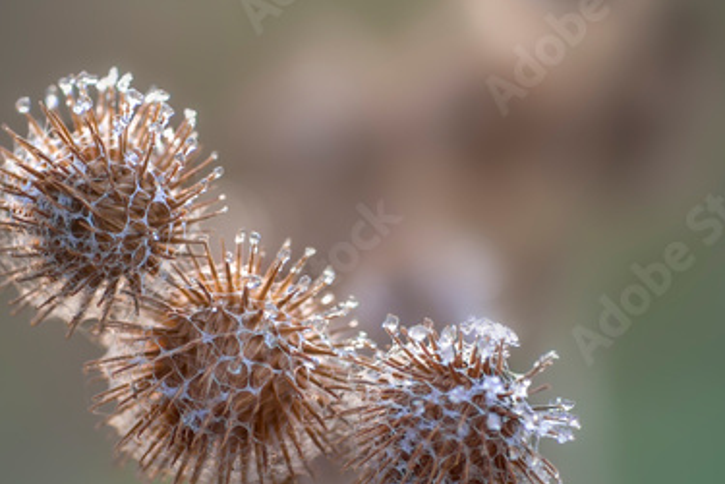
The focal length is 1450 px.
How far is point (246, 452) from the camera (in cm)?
13.3
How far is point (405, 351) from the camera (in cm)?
13.6
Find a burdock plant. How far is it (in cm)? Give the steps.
Position in the image: (93, 198)
Endpoints: (18, 306), (165, 93)
Apparent size = √((165 - 18)² + (306 - 93)²) = 259 px
Actual size ≈ 2.4 cm
Distance from the camera = focal length × actual size / apparent size = 1450 × 2.4 / 259 = 13.4 cm
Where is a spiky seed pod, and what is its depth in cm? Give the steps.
Position in the image: (231, 374)
Endpoints: (144, 471), (327, 270)
Apparent size = √((327 - 144)² + (471 - 270)²) = 272 px
Actual size ≈ 2.5 cm
Distance from the camera = focal length × actual size / apparent size = 1450 × 2.5 / 272 = 13.3 cm
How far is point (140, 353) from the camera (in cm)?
13.6
